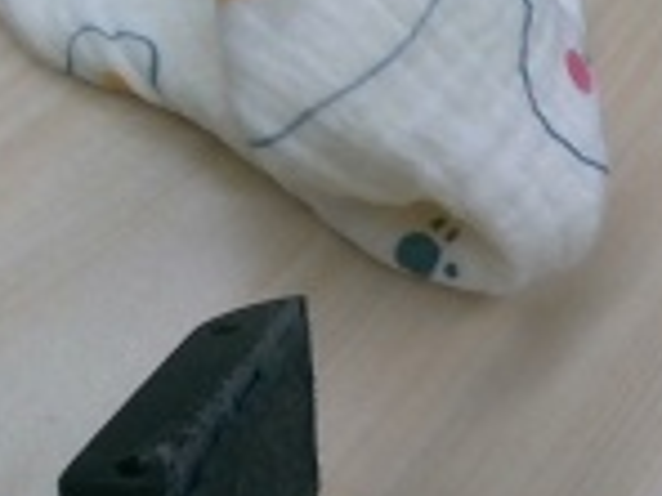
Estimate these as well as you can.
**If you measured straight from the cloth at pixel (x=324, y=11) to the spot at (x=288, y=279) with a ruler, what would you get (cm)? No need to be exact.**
6 centimeters

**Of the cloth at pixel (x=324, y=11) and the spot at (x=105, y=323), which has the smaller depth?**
the cloth at pixel (x=324, y=11)

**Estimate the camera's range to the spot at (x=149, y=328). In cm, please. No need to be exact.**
20 centimeters

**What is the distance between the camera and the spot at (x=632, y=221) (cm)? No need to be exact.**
21 centimeters

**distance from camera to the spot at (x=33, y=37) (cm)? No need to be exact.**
22 centimeters

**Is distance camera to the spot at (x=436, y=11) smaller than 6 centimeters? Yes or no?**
no

